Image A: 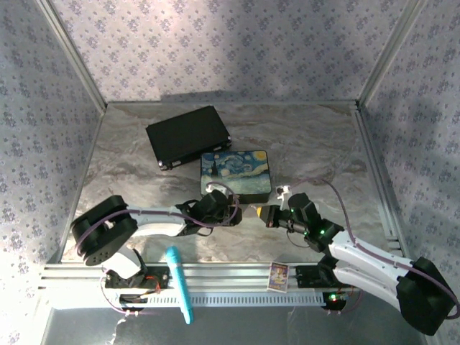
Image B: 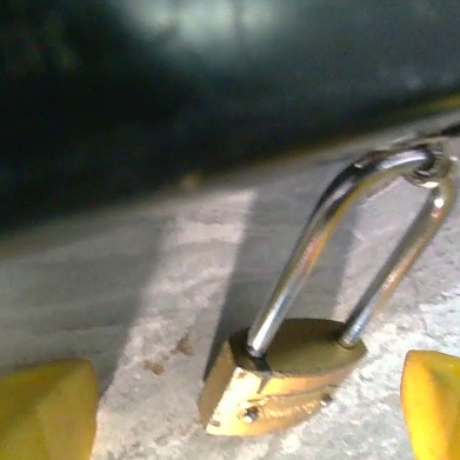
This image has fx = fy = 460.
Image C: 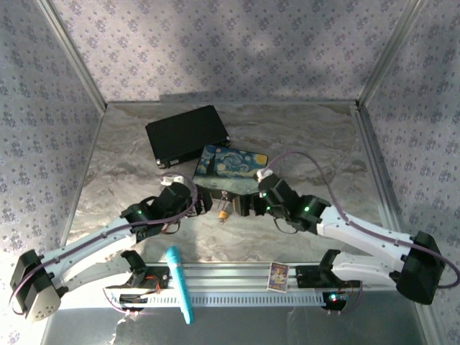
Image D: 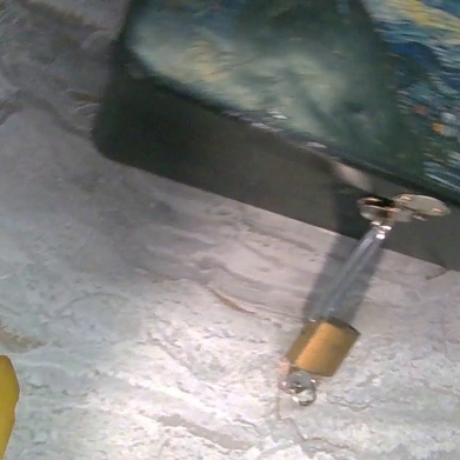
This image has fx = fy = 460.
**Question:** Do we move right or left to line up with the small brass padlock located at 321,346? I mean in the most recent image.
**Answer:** right

